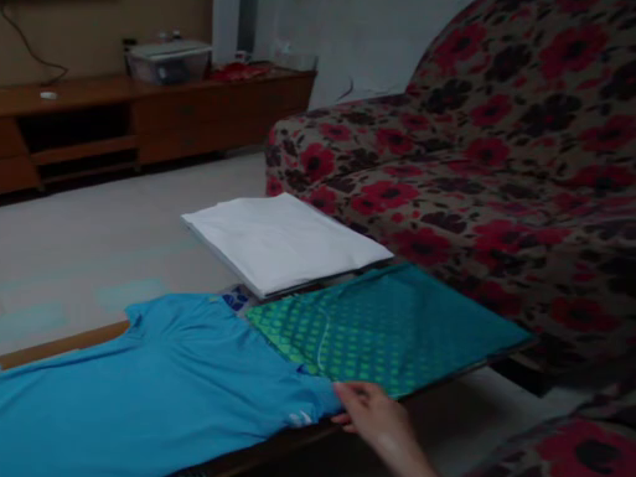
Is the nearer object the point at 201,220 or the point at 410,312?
the point at 410,312

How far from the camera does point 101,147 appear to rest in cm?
178.7

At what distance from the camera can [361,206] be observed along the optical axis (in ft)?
3.749

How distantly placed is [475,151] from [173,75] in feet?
4.218

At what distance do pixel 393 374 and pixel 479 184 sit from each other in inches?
32.87

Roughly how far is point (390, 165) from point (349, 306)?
0.782 metres

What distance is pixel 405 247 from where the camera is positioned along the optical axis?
1145 mm

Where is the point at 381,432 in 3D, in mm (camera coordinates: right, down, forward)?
(62, 248, 375)

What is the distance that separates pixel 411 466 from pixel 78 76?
224.3 cm

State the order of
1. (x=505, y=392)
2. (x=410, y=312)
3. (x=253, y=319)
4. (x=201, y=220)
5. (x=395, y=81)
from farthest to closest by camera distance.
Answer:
(x=395, y=81), (x=505, y=392), (x=201, y=220), (x=410, y=312), (x=253, y=319)

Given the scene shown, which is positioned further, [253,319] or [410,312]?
[410,312]

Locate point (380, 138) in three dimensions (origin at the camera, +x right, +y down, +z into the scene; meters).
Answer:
(0.163, -0.388, 1.369)

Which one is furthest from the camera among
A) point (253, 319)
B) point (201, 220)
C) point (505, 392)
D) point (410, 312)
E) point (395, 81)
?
point (395, 81)

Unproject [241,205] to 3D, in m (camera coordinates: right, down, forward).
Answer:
(-0.172, -0.098, 0.885)

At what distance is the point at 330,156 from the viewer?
1215 millimetres

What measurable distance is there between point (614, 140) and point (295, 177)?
77.5 cm

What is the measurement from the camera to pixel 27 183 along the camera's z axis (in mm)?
1469

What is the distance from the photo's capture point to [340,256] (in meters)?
0.745

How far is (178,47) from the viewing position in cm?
185.1

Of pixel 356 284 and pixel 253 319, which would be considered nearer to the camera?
pixel 253 319

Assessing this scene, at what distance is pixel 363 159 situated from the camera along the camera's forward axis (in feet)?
4.208

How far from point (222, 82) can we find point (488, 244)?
1.521 m

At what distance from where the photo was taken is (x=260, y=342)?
0.540 metres
